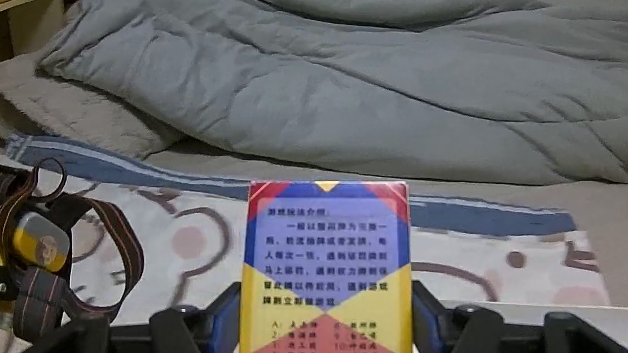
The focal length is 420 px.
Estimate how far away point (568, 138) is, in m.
0.614
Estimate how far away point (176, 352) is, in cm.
7.2
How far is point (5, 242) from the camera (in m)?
0.167
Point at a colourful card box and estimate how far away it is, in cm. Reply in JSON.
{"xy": [325, 332], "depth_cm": 11.8}
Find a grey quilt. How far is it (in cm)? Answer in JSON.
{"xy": [256, 60], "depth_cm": 73.7}
